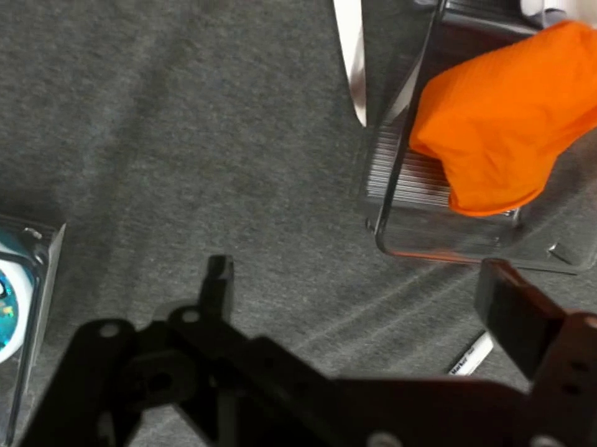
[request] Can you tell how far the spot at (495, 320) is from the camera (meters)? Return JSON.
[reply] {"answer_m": 0.152}
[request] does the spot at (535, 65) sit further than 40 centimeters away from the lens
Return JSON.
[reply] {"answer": false}
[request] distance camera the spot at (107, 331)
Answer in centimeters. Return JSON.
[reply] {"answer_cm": 10.2}
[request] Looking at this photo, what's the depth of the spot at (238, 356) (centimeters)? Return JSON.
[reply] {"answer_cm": 9.2}
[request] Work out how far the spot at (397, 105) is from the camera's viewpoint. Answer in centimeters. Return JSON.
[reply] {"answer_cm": 26.4}
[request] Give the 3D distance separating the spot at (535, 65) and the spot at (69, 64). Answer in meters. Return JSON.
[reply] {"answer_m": 0.218}
